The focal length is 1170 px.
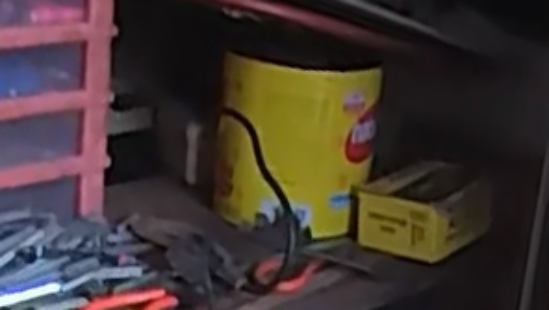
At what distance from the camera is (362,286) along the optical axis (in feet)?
3.04

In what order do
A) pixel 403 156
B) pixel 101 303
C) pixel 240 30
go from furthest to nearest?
1. pixel 403 156
2. pixel 240 30
3. pixel 101 303

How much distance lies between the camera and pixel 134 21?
3.678ft

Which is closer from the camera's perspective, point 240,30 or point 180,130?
point 240,30

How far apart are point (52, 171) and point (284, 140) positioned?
8.09 inches

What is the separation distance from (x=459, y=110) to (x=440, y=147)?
5.0 cm

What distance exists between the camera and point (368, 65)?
1005mm

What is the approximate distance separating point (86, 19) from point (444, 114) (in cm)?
32.4

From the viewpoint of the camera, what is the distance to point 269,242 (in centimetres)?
96.0

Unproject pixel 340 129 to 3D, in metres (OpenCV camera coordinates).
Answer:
(0.057, -0.022, 1.014)

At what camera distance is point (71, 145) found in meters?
0.99

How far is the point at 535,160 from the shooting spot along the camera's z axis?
40.03 inches

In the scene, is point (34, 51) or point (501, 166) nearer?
point (34, 51)

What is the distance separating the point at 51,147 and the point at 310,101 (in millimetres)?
222

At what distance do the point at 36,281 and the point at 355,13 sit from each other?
1.036 ft

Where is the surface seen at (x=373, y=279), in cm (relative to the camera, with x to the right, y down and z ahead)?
(8.0, 10.0, 94.2)

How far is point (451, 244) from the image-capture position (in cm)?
100.8

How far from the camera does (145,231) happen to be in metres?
0.99

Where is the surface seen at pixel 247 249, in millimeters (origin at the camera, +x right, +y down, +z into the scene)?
(-22, 78, 963)

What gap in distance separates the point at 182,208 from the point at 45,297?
0.23 metres

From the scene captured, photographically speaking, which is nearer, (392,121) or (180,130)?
(392,121)

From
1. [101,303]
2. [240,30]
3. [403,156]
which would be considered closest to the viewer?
[101,303]

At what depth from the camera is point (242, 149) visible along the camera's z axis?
1022 millimetres
